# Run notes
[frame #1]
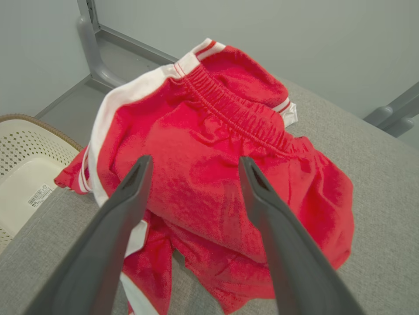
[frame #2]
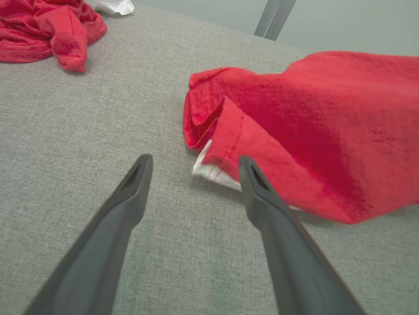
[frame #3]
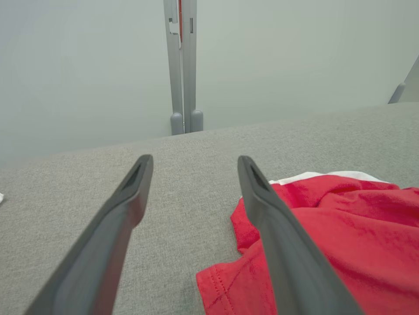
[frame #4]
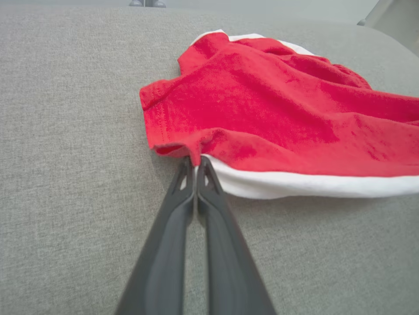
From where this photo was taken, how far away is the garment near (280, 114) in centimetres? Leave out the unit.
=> 19.2
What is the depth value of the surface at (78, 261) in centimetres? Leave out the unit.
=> 13.2
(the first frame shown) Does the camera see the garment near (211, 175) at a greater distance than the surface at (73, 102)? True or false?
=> False.
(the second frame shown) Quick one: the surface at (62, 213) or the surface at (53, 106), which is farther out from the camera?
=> surface at (53, 106)
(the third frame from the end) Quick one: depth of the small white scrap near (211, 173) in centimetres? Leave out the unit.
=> 16.0
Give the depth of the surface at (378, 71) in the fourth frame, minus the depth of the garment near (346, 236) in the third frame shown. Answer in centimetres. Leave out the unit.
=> 21.1
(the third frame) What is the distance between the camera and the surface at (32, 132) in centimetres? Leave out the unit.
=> 54.1
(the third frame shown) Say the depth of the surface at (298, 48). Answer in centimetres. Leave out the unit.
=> 66.9
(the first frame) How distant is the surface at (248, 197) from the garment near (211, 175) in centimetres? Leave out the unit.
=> 4.5
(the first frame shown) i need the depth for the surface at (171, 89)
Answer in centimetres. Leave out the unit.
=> 15.2
